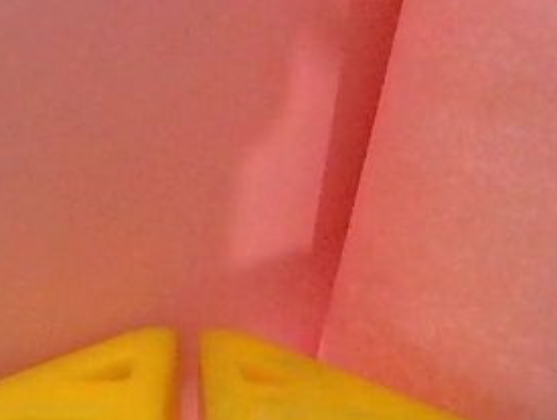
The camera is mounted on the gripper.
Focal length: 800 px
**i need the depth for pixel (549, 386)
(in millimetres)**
Roughly 70 mm.

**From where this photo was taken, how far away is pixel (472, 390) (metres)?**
0.077 m.

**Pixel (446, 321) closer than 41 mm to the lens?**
no

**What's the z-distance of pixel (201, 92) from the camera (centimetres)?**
7.6 cm.

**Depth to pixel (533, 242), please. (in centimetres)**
7.1 cm.

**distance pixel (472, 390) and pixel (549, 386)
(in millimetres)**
8 mm

